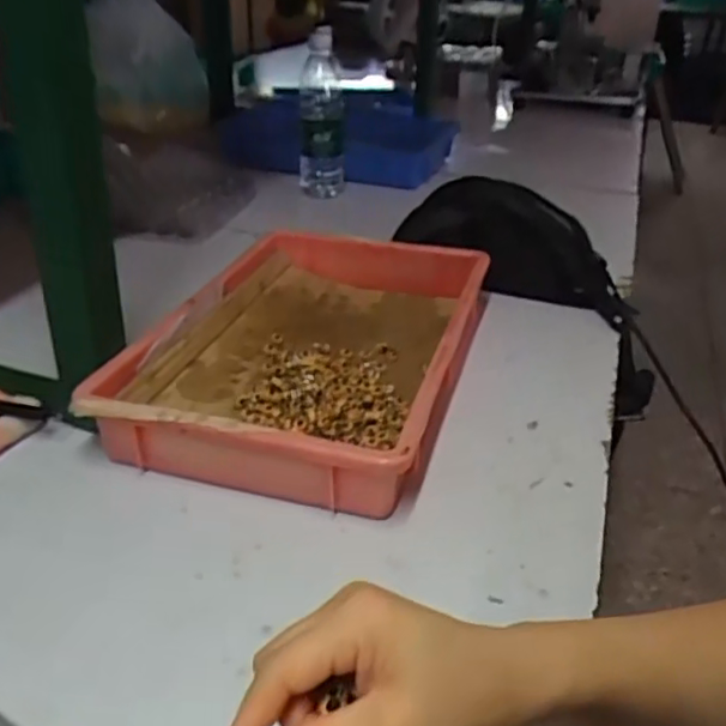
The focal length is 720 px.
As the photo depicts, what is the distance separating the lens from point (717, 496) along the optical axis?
5.569ft

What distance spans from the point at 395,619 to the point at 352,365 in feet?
1.188

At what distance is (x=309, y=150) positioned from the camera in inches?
41.91

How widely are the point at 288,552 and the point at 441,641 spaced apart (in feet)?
0.633

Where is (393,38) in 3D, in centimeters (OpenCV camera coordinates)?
(9.8, -103.5, 228.6)

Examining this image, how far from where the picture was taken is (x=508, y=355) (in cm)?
71.3

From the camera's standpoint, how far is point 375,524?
1.585 ft

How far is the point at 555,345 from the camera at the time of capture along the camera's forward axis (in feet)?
2.401

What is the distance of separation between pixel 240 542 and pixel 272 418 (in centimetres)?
11.8

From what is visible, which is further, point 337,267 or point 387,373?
point 337,267

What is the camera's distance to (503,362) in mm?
700

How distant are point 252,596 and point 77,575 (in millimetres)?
118

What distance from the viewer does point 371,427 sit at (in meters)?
0.554

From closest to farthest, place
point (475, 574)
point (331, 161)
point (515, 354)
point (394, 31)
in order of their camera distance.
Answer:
1. point (475, 574)
2. point (515, 354)
3. point (331, 161)
4. point (394, 31)

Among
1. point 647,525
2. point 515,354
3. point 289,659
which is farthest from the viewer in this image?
point 647,525

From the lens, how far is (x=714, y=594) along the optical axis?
4.693 ft

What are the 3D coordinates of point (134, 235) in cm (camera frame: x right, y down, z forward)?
(-29.6, -16.6, 93.0)

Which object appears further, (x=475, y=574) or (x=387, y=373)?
(x=387, y=373)

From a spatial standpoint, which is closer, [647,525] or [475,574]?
[475,574]

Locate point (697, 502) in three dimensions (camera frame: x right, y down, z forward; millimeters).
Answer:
(789, 329, 1688)

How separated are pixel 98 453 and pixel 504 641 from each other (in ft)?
1.195

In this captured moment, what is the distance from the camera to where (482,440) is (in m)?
0.573

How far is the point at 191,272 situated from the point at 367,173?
341 millimetres
